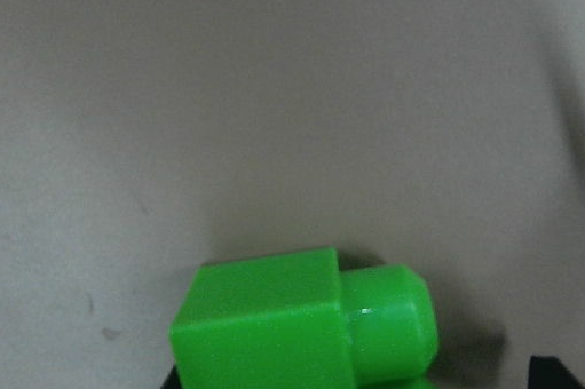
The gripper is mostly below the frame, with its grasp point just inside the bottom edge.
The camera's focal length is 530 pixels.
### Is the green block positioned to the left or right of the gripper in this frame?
left

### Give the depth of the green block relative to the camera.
11.5 cm

